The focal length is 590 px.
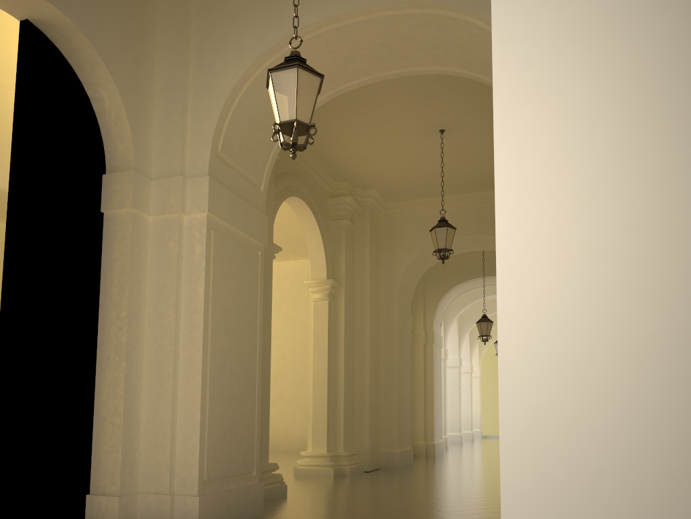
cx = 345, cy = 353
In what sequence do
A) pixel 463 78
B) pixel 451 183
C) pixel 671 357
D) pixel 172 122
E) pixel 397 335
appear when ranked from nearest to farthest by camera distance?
1. pixel 671 357
2. pixel 172 122
3. pixel 463 78
4. pixel 451 183
5. pixel 397 335

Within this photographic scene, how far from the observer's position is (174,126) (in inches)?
271

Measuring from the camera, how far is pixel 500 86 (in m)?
1.13

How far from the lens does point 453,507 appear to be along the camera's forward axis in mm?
8412

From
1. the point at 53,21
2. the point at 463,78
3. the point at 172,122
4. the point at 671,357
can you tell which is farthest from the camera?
the point at 463,78

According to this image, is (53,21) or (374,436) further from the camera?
(374,436)

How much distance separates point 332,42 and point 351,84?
0.88 m

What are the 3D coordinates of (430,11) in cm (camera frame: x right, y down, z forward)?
(90, -362, 624)

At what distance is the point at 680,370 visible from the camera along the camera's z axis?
0.98 metres

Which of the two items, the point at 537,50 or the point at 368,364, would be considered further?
the point at 368,364

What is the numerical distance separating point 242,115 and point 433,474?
29.0 ft

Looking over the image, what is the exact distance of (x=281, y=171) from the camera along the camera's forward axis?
11163 mm

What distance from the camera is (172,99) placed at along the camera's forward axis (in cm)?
692

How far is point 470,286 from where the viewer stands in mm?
19475

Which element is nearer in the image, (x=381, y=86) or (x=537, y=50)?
(x=537, y=50)

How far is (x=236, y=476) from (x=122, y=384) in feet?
5.91

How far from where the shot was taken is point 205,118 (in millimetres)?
6856

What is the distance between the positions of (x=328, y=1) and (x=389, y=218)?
28.5 ft

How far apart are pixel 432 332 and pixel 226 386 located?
1266cm

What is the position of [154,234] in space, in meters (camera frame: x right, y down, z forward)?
(-2.20, -1.37, 6.81)

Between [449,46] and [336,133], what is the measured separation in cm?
468

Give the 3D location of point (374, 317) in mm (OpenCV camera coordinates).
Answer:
(693, -884, 14284)

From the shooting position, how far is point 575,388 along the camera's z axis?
3.37ft
